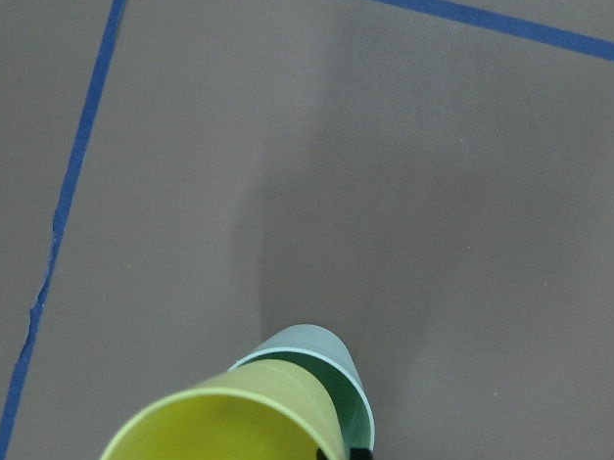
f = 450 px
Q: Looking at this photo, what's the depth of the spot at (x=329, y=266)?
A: Depth: 29cm.
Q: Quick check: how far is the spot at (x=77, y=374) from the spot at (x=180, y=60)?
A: It's about 22cm.
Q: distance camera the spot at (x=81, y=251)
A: About 30cm from the camera.
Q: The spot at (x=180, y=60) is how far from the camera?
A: Close to 29cm.
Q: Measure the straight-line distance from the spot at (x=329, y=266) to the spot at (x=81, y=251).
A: My estimate is 17cm.
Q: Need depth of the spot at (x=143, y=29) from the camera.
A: 29cm or so.
